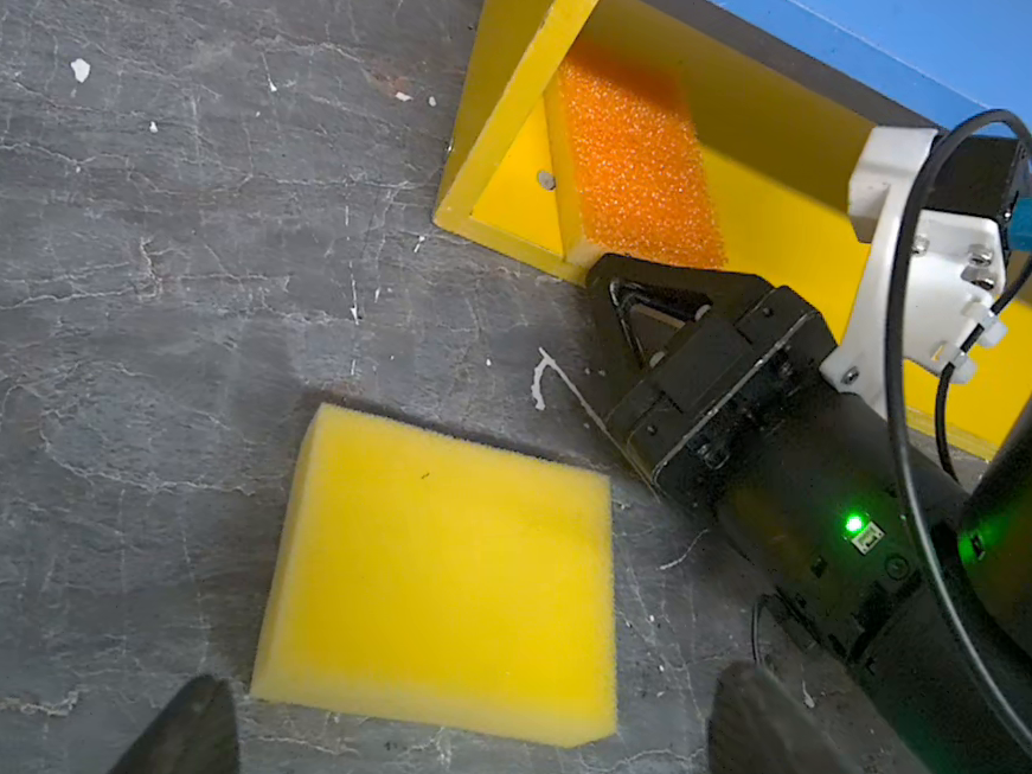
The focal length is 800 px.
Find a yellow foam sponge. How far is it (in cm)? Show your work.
Location: (444, 567)
Endpoints: (280, 549), (612, 603)
Apparent size = √((612 - 280)² + (603 - 549)²) = 336 px
Physical size ≈ 9.9 cm
Depth = focal length × physical size / apparent size = 800 × 9.9 / 336 = 23.6 cm
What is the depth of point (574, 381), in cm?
31.4
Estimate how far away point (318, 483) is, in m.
0.222
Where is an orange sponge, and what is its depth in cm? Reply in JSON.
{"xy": [626, 147], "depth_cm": 35.3}
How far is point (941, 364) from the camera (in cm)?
24.1
